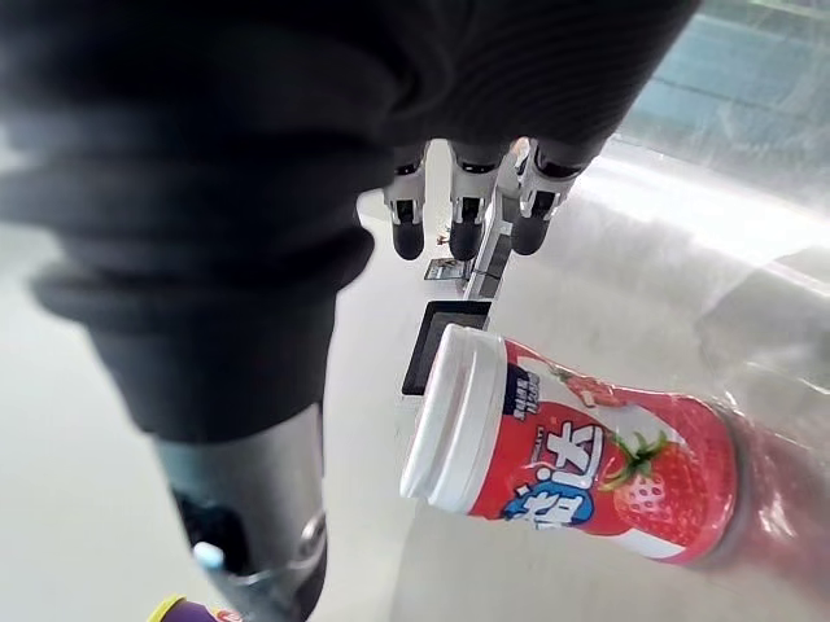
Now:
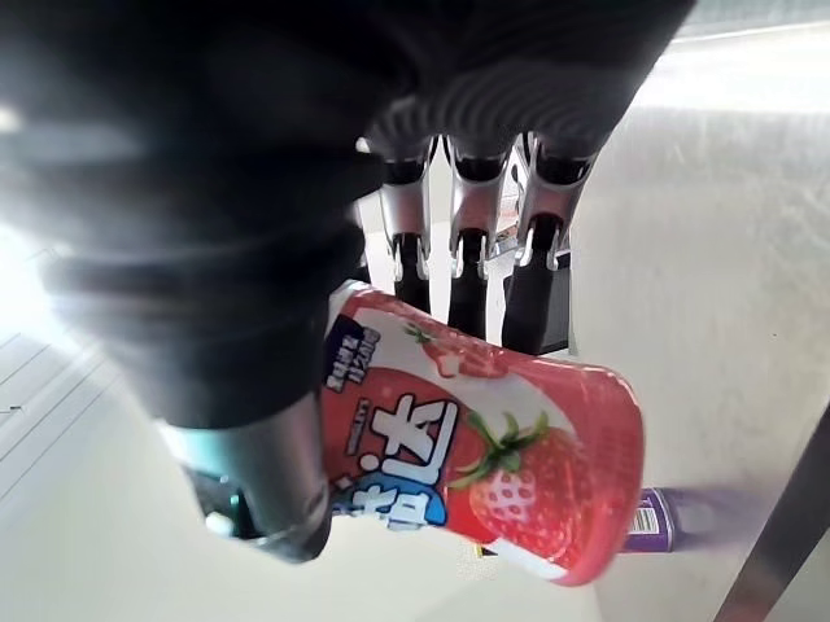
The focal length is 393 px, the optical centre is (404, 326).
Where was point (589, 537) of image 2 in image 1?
moved
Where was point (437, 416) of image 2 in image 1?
moved
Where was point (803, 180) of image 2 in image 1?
out of view
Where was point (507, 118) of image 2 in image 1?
on the gripper
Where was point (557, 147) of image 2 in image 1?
on the gripper
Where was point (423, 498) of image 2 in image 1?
moved
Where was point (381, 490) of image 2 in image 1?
moved
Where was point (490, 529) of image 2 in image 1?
moved
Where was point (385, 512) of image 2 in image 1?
moved
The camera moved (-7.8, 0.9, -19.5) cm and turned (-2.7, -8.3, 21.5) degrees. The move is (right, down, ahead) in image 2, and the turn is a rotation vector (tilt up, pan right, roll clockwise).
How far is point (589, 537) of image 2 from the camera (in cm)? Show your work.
Same point in image 1: it moved, so can't triangulate
Estimated depth ≈ 9.2 cm
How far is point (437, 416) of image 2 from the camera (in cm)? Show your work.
Same point in image 1: it moved, so can't triangulate
Estimated depth ≈ 9.5 cm
